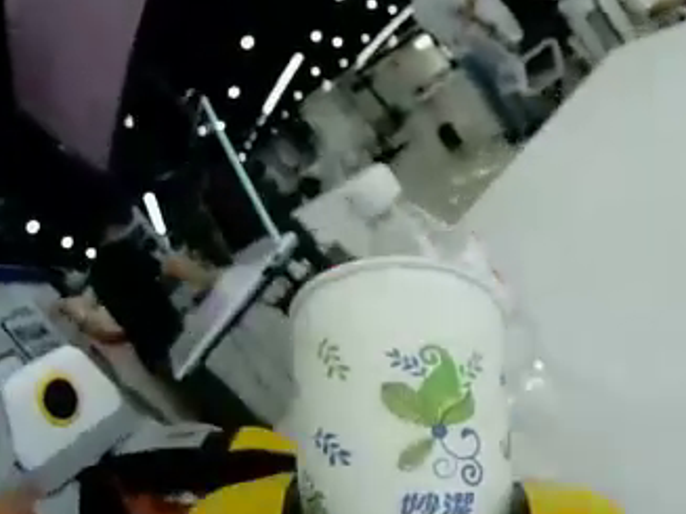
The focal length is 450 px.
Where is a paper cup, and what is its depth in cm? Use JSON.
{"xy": [397, 418], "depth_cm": 9.4}
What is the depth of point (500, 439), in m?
0.104
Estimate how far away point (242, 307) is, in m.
0.591
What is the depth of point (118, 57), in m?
0.499
